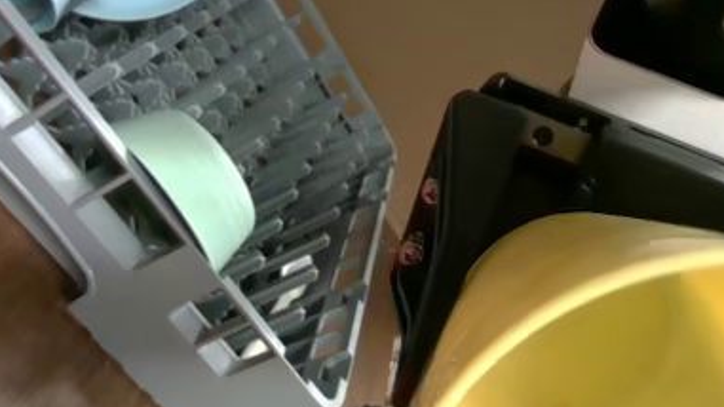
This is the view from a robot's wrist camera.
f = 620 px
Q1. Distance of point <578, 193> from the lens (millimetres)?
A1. 153

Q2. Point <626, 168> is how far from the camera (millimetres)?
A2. 149

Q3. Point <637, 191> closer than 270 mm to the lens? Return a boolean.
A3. true

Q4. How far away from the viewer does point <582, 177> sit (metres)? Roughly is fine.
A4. 0.15

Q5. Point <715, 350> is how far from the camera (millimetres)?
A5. 125

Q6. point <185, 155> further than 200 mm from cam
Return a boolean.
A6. true

